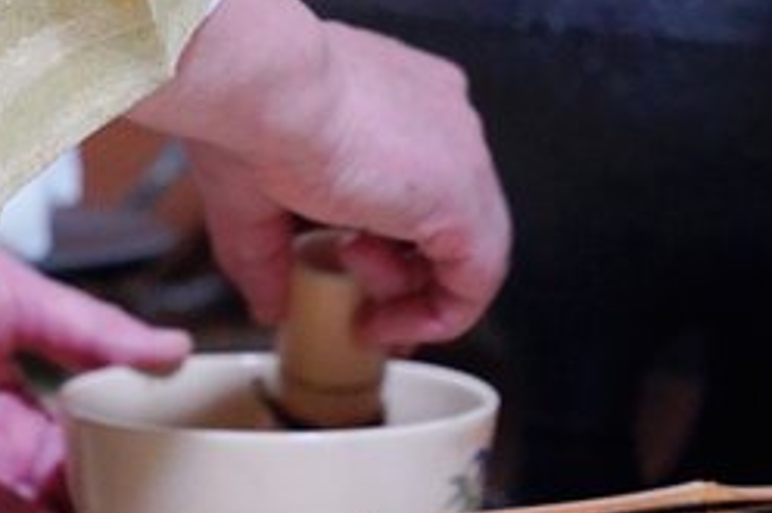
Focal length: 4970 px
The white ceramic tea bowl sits 4.8ft from the camera.
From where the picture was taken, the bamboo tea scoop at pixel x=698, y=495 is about 4.6ft away.
